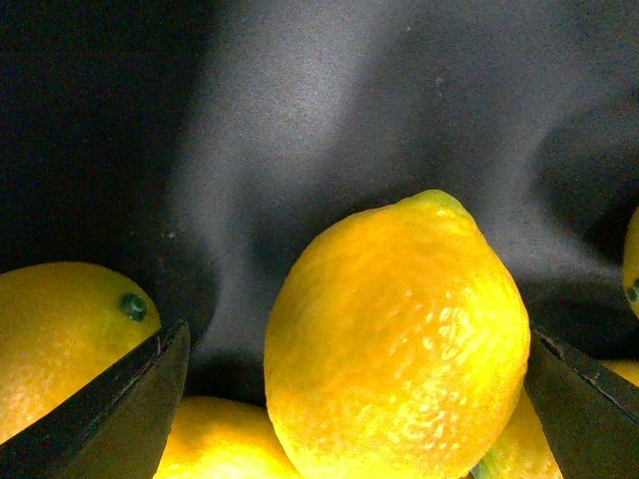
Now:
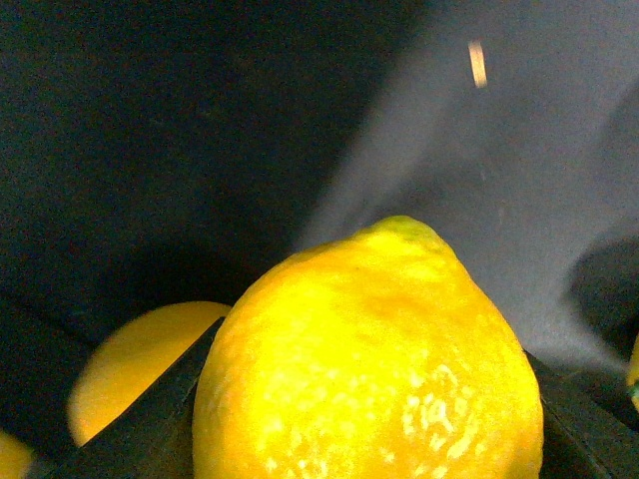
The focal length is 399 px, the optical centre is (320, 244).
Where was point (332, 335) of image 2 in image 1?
moved
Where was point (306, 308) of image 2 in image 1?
moved
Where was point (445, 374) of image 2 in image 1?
moved
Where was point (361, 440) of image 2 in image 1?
moved
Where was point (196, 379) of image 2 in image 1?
on the gripper
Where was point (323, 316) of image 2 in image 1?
moved
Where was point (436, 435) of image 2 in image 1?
moved
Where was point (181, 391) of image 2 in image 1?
on the gripper
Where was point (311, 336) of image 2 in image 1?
moved
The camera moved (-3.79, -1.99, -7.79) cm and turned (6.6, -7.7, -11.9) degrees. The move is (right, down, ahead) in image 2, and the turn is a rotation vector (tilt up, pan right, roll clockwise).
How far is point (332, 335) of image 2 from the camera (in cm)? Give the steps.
In image 1: it moved, so can't triangulate
Depth by eye ≈ 6.0 cm
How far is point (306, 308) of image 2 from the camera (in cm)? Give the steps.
In image 1: it moved, so can't triangulate
Depth by eye ≈ 6.3 cm
